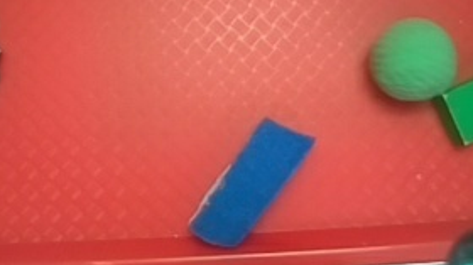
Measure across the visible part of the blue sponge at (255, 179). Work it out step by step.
Physical span ≈ 7.1 cm
Edges: (209, 244), (291, 130)
Span in the image = sqrt((291 - 209)^2 + (244 - 130)^2) = 140 px
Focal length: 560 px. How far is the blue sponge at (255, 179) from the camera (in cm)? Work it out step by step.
Depth = focal length * physical span / span in the image = 560 * 7.1 / 140 = 28.4 cm
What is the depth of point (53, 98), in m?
0.305
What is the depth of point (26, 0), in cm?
30.9
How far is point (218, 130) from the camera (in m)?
0.305
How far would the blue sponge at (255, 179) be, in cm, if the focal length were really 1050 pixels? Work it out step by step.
Depth = focal length * physical span / span in the image = 1050 * 7.1 / 140 = 53.2 cm
